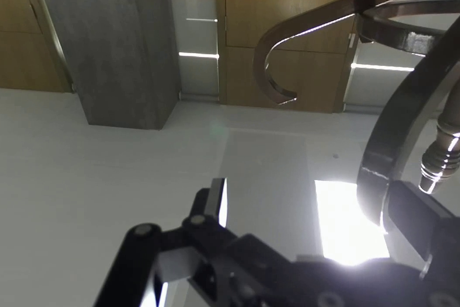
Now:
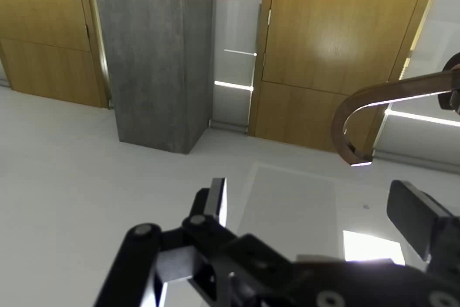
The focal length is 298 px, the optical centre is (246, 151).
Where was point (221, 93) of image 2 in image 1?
[187, 63]
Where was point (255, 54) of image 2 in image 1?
[216, 20]
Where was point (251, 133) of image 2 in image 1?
[223, 101]
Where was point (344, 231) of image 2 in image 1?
[316, 182]
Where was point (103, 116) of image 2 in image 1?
[67, 101]
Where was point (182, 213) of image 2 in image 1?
[161, 187]
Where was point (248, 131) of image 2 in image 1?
[219, 100]
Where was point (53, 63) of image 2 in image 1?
[3, 50]
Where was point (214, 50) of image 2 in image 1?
[173, 18]
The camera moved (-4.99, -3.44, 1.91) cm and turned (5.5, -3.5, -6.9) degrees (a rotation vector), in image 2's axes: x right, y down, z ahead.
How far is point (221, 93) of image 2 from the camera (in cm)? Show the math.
In image 1: (187, 63)
Lens distortion: small
Without the rotation = (187, 63) rotated by (-5.5, 3.5, 6.9) degrees = (216, 89)
Parallax in x = 216 − 221 = -5 px, too small to triangulate
Estimated depth ≈ 258.0 cm
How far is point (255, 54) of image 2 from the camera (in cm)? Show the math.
In image 1: (216, 20)
Lens distortion: small
Without the rotation = (216, 20) rotated by (-5.5, 3.5, 6.9) degrees = (249, 52)
Parallax in x = 249 − 255 = -6 px, too small to triangulate
Estimated depth ≈ 234.6 cm
